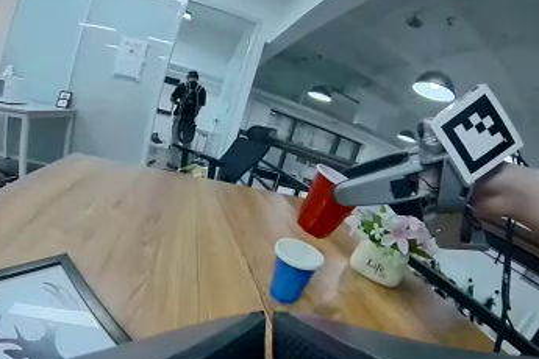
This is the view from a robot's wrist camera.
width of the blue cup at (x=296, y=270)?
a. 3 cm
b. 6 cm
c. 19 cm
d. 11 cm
b.
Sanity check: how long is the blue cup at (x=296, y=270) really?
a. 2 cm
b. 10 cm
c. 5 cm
b.
